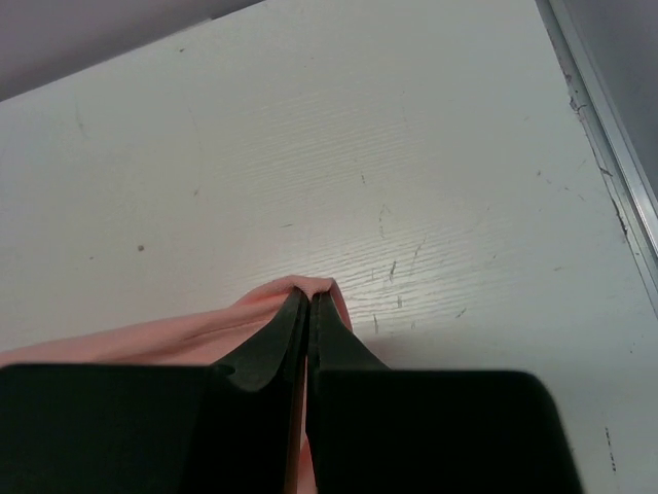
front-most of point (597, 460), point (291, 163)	point (597, 460)
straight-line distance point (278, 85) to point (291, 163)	8 centimeters
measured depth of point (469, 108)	33 centimeters
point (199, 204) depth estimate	37 centimeters
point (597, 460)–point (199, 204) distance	36 centimeters
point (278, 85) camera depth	37 centimeters
